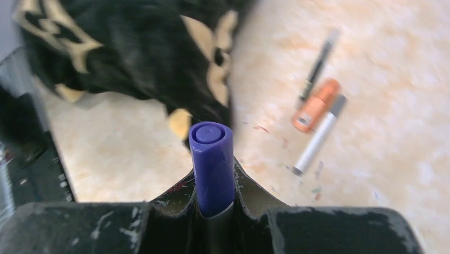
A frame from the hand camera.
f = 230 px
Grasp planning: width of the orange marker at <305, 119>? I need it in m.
0.029 m
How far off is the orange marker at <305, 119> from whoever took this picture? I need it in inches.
11.9 in
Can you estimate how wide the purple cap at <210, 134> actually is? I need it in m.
0.014 m
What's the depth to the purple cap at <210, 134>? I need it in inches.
3.0 in
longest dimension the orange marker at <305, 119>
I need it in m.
0.086 m
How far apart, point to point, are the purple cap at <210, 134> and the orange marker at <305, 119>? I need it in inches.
10.0 in
